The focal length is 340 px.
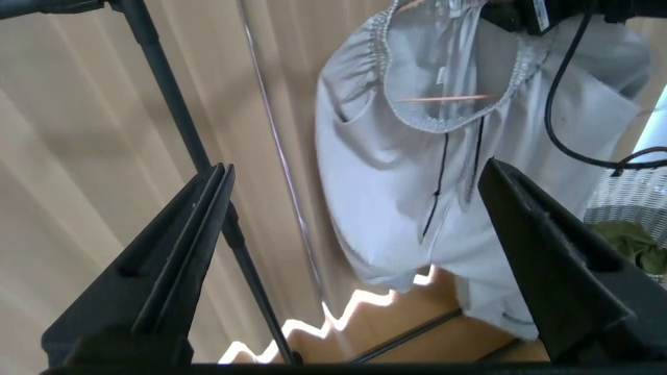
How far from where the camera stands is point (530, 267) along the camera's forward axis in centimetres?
12.3

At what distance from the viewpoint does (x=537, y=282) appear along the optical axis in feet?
0.406
